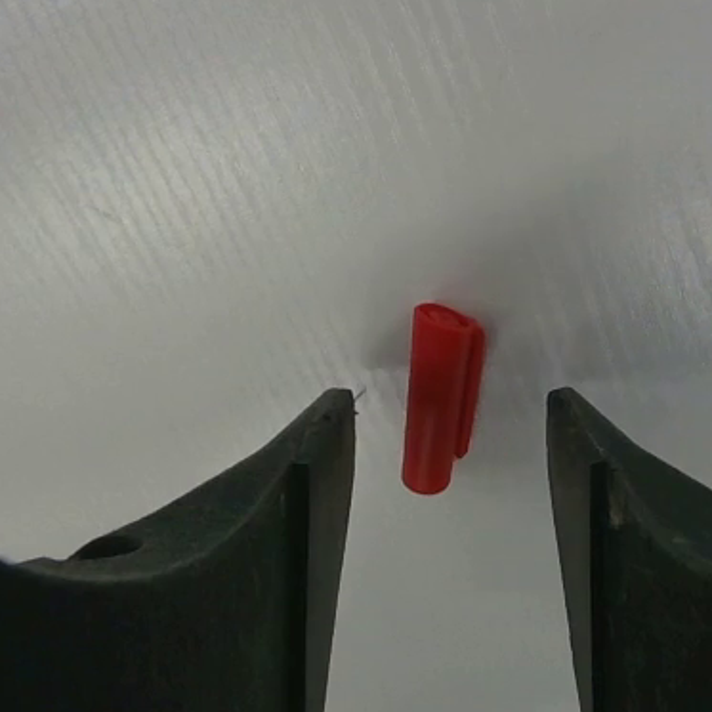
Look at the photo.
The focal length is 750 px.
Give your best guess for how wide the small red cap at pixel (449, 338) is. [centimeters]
1.4

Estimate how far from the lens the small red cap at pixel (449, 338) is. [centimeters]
14.7

